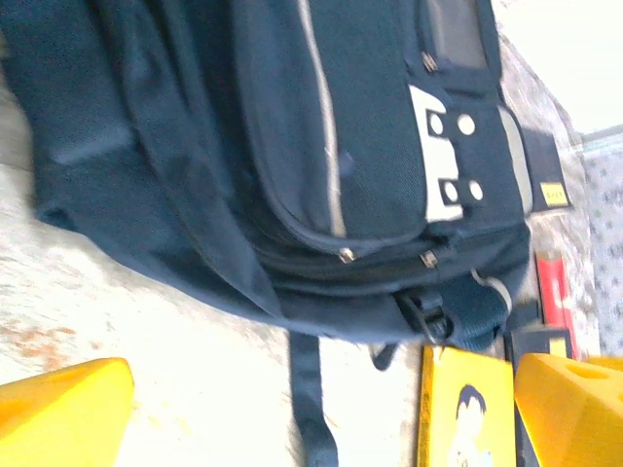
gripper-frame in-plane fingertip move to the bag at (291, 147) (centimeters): left: 1.5; up: 2.7
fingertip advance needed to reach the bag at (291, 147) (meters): 0.127
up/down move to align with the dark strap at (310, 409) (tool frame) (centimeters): down: 14.1
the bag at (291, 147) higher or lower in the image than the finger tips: higher
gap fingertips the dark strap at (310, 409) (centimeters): 17.8
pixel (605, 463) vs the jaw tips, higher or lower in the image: lower
